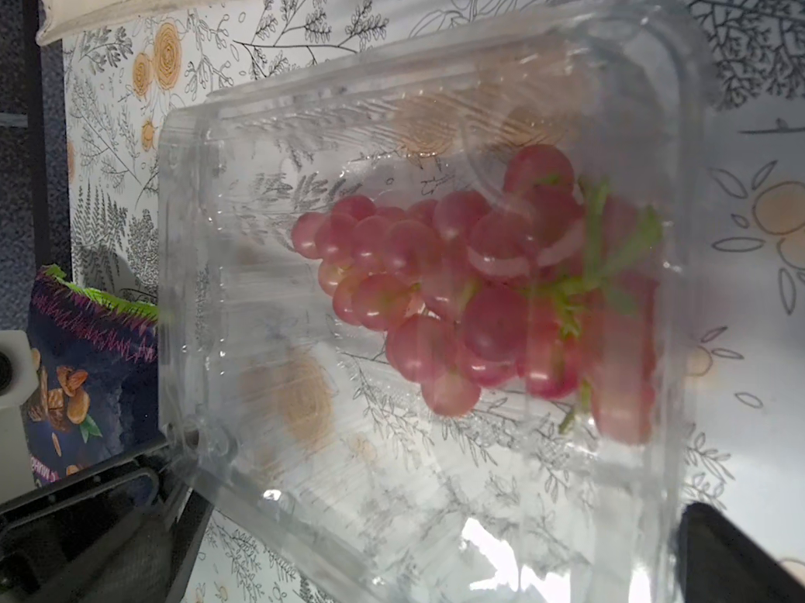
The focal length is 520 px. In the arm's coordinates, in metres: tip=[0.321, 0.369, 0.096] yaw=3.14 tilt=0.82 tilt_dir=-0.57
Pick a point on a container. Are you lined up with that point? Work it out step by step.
Container: pixel (482, 529)
Where the gripper would land, going straight down: (603, 407)
Offset right in the picture ≈ -0.042 m
Offset up in the picture ≈ -0.053 m
Picture right, in the arm's axes = (cos(yaw), sin(yaw)) = (cos(3.14), sin(3.14)) = (-1.000, 0.002)
Picture up, in the arm's axes = (-sin(yaw), cos(yaw)) = (-0.002, -1.000)
Move = offset right * picture right + offset up * picture up = -0.042 * (-1.000, 0.002) + (-0.053) * (-0.002, -1.000) = (0.042, 0.053) m
Target = tip + move = (0.321, 0.369) + (0.042, 0.053) = (0.363, 0.422) m
Distance to move = sqrt(0.042^2 + 0.053^2) = 0.068 m
Lined up (within 0.02 m)? 0.068 >= 0.02, so no
